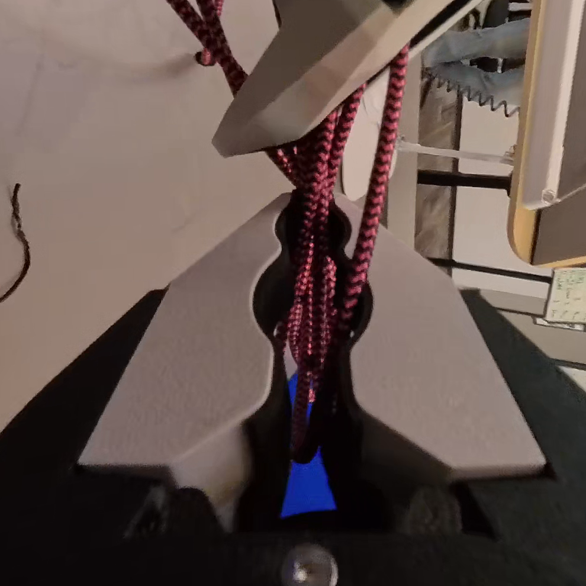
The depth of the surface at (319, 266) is 12 centimetres.
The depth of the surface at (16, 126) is 17 centimetres.
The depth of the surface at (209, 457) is 7 centimetres.
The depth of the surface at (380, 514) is 9 centimetres.
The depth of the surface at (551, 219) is 41 centimetres.
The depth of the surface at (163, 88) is 23 centimetres.
